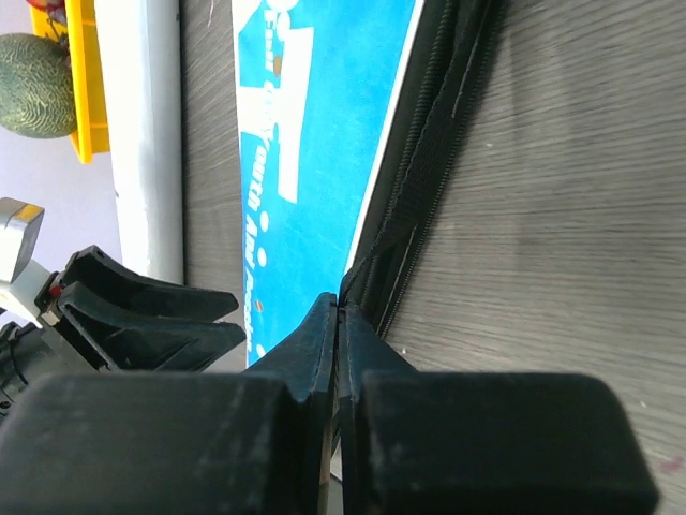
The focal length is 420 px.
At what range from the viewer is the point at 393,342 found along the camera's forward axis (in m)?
0.24

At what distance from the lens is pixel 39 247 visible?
66.3 centimetres

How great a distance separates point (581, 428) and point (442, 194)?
6.65 inches

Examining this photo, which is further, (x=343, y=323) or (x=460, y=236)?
(x=460, y=236)

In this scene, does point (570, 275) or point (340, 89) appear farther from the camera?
point (340, 89)

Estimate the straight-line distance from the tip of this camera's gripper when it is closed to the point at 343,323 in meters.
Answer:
0.03

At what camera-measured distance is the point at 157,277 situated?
472 millimetres

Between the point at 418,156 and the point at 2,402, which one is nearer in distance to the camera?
the point at 418,156

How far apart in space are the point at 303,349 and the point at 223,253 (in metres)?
0.33

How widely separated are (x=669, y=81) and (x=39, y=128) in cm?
60.8

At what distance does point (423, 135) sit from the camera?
0.534ft

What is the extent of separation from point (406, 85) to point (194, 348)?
23.4 cm

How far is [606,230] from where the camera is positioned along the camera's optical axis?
144 mm

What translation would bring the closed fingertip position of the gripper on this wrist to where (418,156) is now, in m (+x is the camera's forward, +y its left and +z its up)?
(0.017, -0.032, 0.058)

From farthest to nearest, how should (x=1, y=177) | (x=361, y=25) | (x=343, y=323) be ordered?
1. (x=1, y=177)
2. (x=361, y=25)
3. (x=343, y=323)

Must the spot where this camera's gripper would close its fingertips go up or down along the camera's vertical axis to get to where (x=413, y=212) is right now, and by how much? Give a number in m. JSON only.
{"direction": "up", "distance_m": 0.037}

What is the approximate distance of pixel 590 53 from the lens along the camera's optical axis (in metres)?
0.14

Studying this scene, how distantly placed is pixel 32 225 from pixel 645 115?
1.014 ft

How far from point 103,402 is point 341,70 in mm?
171

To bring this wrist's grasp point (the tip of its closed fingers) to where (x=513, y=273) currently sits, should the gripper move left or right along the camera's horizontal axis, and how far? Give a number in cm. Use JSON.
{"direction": "right", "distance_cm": 7.3}

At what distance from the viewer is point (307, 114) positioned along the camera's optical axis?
0.664 ft

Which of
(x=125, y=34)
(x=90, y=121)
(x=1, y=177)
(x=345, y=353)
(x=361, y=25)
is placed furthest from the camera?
(x=1, y=177)

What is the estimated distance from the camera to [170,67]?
36.4 cm

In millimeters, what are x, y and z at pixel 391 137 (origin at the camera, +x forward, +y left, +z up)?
(163, -18, 46)

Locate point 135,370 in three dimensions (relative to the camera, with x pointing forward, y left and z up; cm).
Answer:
(28.5, 14.3, -7.8)

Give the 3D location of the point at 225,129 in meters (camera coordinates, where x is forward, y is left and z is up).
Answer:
(0.345, 0.098, 0.105)

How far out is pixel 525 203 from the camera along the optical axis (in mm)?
164
